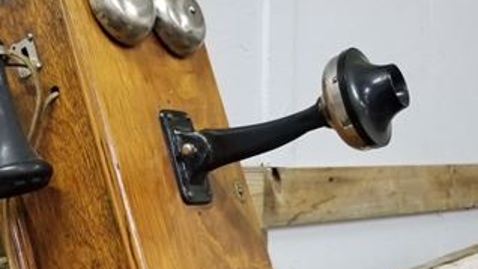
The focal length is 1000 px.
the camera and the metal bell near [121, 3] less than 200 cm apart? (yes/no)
Yes.
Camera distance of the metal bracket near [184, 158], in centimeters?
The depth is 89.6 cm.
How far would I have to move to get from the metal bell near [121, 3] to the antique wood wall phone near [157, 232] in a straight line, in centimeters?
Best guess: 19.9 cm.
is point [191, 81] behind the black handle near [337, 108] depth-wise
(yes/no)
Yes.
